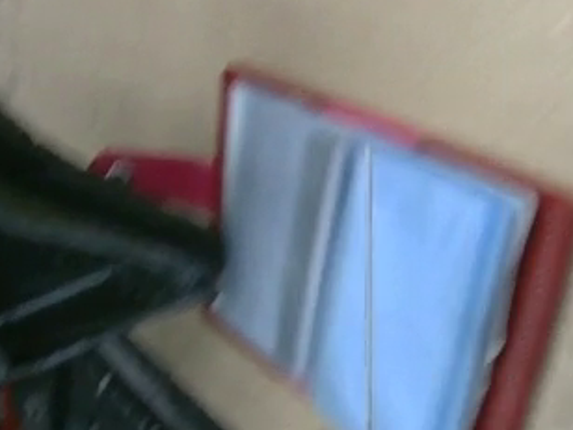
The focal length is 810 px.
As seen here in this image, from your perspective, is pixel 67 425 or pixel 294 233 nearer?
pixel 294 233

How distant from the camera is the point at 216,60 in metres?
0.33

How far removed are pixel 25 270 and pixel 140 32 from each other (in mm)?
135

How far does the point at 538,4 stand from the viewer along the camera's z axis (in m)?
0.20

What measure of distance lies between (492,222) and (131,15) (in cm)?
23.1

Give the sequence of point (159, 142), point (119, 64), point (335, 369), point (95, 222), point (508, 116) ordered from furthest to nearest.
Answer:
1. point (119, 64)
2. point (159, 142)
3. point (95, 222)
4. point (335, 369)
5. point (508, 116)

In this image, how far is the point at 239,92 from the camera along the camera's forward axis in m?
0.30

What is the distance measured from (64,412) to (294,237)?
0.25m

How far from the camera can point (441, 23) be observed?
23.2 centimetres

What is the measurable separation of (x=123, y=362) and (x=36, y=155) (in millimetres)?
144

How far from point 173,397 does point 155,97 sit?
5.31 inches

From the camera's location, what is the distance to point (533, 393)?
209 mm

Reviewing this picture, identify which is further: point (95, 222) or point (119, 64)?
point (119, 64)

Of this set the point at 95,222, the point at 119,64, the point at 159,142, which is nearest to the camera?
the point at 95,222

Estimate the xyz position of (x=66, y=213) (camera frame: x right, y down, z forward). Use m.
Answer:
(-0.074, 0.000, 0.288)

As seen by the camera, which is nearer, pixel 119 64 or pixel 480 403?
pixel 480 403

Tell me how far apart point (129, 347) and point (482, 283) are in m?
0.24

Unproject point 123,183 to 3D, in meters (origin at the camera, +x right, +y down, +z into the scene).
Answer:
(-0.061, -0.011, 0.319)

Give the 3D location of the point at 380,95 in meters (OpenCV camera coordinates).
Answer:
(0.030, -0.036, 0.253)

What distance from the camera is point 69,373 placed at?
45.5 centimetres

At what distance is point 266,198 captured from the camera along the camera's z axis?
0.29m

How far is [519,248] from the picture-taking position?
20.4cm

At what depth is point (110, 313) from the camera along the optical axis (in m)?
0.30
